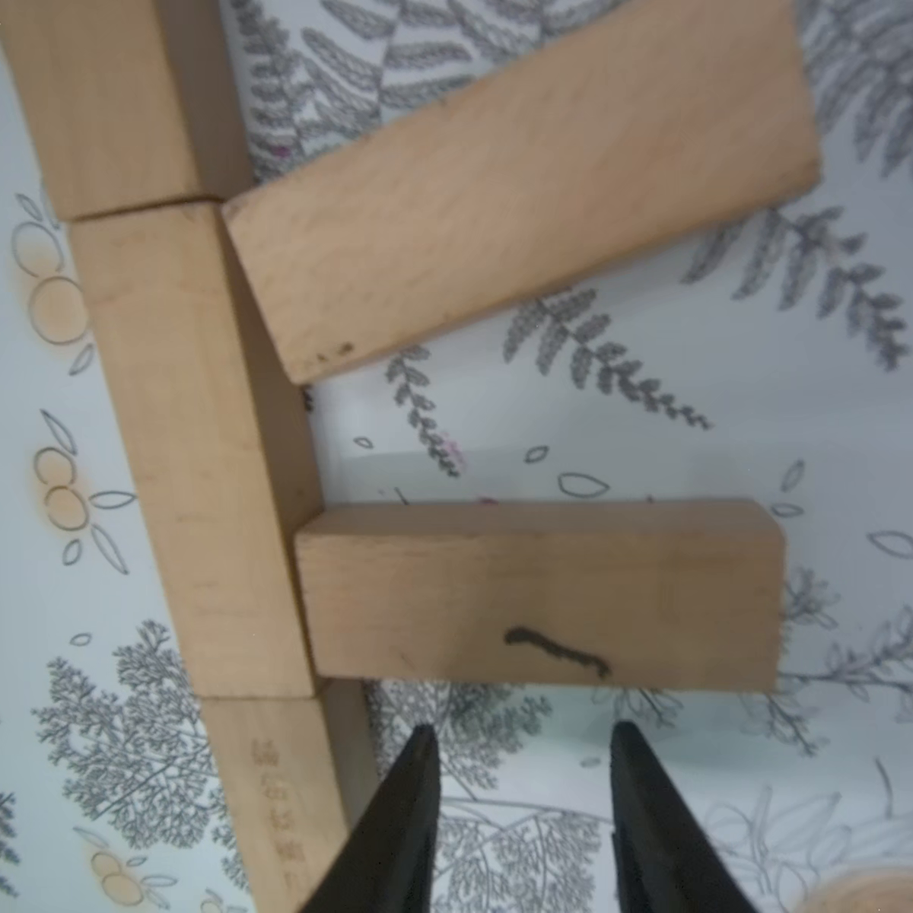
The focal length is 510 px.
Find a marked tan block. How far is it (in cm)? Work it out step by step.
Position in the image: (558, 594)
Endpoints: (303, 595), (780, 595)
Apparent span = 780 - 303 = 477 px
Real span ~ 7.6 cm
Depth = focal length * real span / apparent span = 510 * 7.6 / 477 = 8.1 cm
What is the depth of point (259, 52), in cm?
7.9
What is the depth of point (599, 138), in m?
0.064
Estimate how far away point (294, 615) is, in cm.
8.7
